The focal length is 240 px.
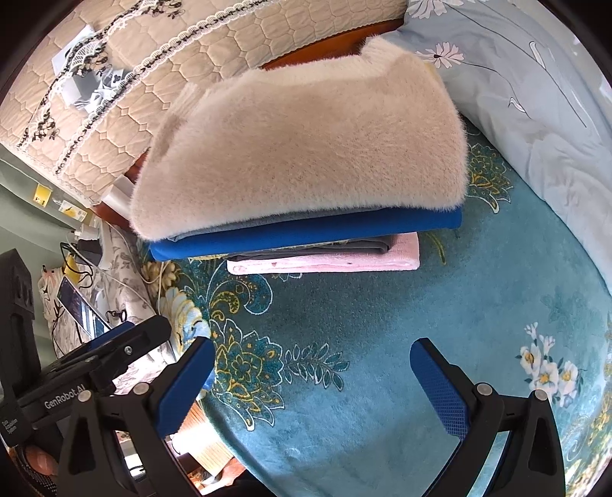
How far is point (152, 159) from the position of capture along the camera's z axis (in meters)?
0.198

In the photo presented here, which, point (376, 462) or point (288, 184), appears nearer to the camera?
point (288, 184)

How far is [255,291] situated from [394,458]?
1.169 ft

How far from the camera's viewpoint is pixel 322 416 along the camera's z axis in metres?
0.301

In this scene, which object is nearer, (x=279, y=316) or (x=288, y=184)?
(x=288, y=184)

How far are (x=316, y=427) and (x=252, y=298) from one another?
0.233 meters

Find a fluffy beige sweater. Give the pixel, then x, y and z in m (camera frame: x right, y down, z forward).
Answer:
[306, 152], at (-0.003, -0.078, 0.143)

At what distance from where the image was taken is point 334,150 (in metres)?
0.140

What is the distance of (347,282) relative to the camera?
351 millimetres

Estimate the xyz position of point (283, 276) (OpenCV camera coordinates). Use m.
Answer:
(-0.043, 0.011, 0.380)

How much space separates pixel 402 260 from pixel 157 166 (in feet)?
1.053

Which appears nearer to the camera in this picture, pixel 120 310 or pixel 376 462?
pixel 376 462

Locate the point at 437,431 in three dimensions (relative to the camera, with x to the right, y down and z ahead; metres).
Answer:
(0.193, 0.246, 0.253)

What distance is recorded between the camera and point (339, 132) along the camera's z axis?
0.140 meters

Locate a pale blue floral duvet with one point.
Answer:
(536,114)

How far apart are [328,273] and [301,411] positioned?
21.9 centimetres

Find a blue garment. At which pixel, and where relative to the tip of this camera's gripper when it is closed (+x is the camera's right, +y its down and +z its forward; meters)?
(306, 233), offset (-0.005, -0.071, 0.097)

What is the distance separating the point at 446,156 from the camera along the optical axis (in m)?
0.130

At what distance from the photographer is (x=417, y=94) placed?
134mm

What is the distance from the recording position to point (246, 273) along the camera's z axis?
38.4 cm
